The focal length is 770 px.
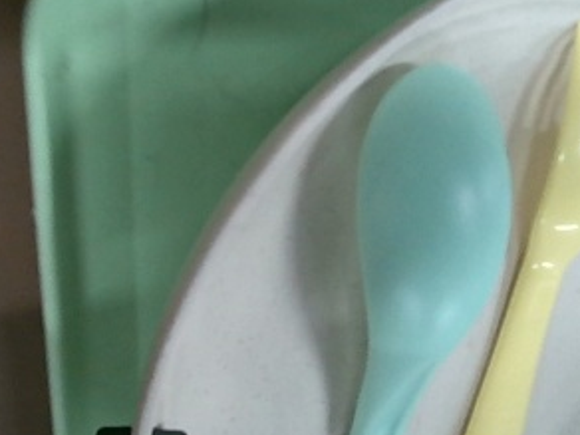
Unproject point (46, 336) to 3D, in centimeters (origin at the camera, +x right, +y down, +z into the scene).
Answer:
(-5.2, 2.6, 15.9)

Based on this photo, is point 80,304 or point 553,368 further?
point 553,368

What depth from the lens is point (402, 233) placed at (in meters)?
0.177

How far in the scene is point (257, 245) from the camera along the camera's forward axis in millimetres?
173

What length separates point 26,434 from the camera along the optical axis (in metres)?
0.174

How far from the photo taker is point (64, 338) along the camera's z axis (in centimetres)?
16.8

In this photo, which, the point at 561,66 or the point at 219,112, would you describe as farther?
the point at 561,66

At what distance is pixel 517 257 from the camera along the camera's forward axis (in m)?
0.218

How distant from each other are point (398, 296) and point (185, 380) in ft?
0.170

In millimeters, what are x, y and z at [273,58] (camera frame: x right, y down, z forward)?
(-4, -36, 176)

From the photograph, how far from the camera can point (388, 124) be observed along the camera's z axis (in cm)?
17.6

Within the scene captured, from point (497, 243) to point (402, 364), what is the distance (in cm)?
3.6

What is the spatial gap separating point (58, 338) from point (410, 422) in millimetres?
101

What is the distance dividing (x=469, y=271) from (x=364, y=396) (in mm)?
47

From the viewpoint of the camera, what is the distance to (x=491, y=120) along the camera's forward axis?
0.183 metres

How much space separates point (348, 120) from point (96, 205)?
59 mm

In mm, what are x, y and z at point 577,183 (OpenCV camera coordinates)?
(73, -9, 209)

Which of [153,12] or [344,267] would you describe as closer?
[153,12]

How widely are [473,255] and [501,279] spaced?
0.134 ft

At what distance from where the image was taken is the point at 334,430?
20.5cm

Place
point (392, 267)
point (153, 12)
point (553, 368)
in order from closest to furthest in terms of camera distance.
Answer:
point (153, 12) < point (392, 267) < point (553, 368)

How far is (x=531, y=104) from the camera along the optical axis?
0.657 ft

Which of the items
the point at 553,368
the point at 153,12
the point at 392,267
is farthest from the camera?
the point at 553,368
